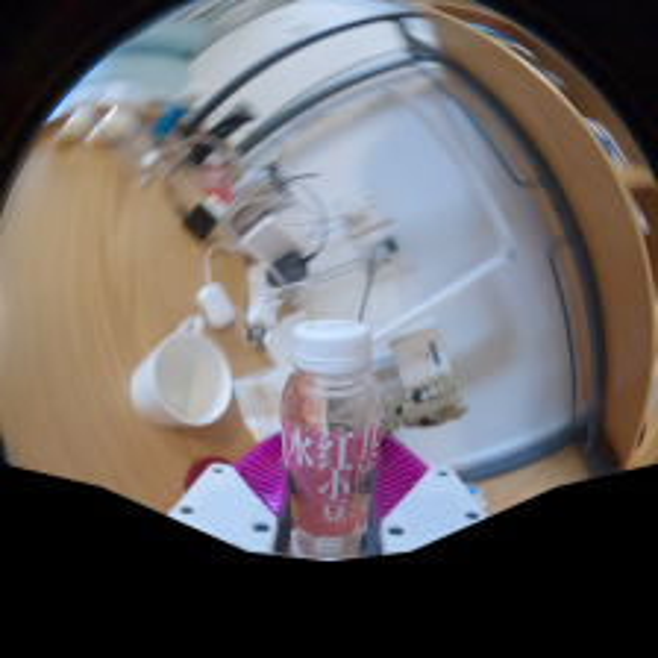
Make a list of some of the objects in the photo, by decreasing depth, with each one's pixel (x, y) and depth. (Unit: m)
1. small printed box: [421, 359], 0.387 m
2. black power adapter: [292, 268], 0.379 m
3. white computer mouse: [212, 301], 0.306 m
4. white mug: [183, 380], 0.227 m
5. dark red round object: [201, 465], 0.222 m

